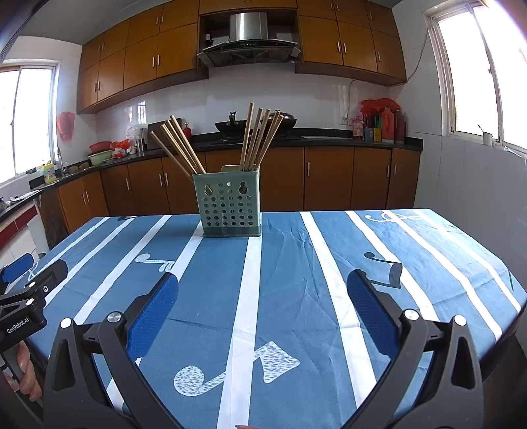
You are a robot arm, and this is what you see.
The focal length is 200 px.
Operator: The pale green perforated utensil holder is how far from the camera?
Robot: Looks like 40.3 cm.
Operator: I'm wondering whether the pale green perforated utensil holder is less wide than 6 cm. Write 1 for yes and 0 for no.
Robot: 0
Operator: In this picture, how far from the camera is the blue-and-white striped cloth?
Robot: Around 20.7 cm.
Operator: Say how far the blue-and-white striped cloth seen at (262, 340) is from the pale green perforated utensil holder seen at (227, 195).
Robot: I get 27.8 cm.
